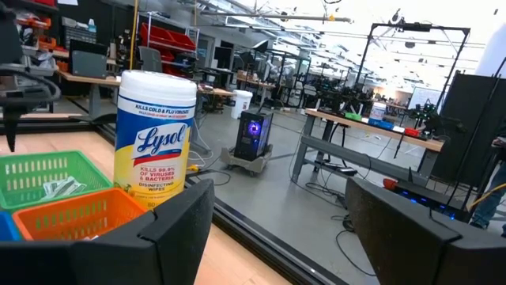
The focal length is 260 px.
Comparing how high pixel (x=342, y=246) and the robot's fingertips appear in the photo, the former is lower.
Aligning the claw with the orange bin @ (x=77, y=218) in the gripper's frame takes 23.0 cm to the left and 14.1 cm down.
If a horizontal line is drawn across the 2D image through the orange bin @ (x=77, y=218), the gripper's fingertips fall above it.
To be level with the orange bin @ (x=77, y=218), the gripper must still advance 16.6 cm.
